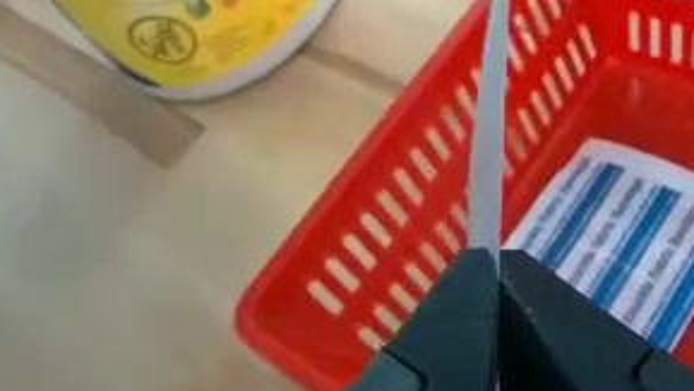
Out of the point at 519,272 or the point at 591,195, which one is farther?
the point at 591,195

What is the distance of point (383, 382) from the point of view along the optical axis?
2.76 inches

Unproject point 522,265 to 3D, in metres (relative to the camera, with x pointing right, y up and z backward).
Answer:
(0.023, -0.009, -0.101)

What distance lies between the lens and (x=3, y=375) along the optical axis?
0.913 feet

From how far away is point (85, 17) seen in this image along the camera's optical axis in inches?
10.95

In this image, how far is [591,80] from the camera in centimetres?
23.8

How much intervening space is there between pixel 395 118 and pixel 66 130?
0.193 meters

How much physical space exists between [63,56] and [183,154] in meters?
0.106

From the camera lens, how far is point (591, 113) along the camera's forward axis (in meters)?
0.233

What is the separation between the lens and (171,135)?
0.310 m

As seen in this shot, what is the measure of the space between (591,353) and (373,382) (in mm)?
22

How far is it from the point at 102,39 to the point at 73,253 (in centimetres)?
7.8

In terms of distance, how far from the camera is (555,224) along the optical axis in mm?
218

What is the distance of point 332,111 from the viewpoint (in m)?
0.283

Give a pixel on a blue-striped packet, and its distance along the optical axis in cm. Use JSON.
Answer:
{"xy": [637, 241], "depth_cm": 20.4}

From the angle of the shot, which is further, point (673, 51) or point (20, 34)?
point (20, 34)

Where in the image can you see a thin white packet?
[498,17]

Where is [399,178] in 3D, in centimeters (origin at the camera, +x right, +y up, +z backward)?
(1.5, 0.5, -21.0)

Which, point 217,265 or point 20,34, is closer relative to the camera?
point 217,265
